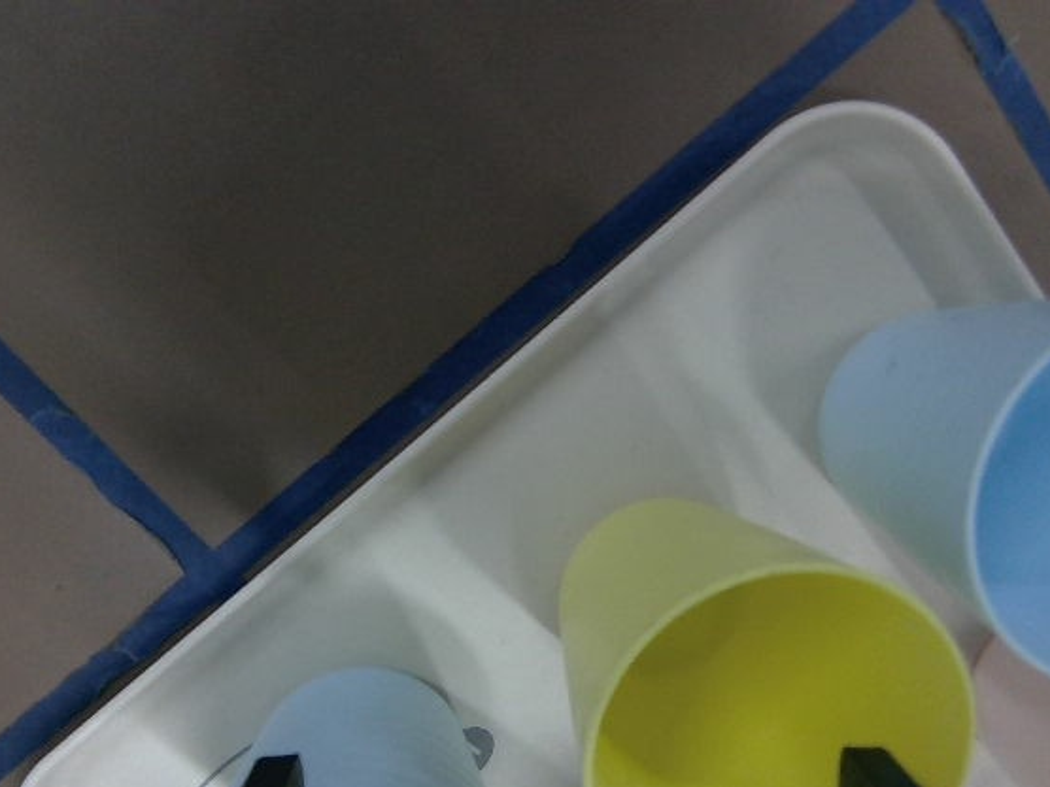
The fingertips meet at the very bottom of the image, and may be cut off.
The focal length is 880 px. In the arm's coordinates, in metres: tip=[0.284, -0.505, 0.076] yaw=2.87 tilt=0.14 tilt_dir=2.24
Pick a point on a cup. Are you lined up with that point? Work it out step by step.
Cup: at (733, 655)
Where the gripper would land: (566, 770)
Error right in the picture ≈ 0.058 m
Error up in the picture ≈ -0.011 m (measured in the arm's xy plane; from this camera angle, the point appears above the landing spot)
Picture right, in the arm's axes = (cos(yaw), sin(yaw)) = (cos(2.87), sin(2.87)) = (-0.963, 0.268)
Picture up, in the arm's axes = (-sin(yaw), cos(yaw)) = (-0.268, -0.963)
Move = error right · picture right + error up · picture up = 0.058 · (-0.963, 0.268) + (-0.011) · (-0.268, -0.963) = (-0.053, 0.026) m
New position = tip + move = (0.284, -0.505) + (-0.053, 0.026) = (0.231, -0.479) m
Distance to move = √((-0.053)² + 0.026²) = 0.059 m
Lined up (within 0.02 m)? 0.059 ≥ 0.02, so no
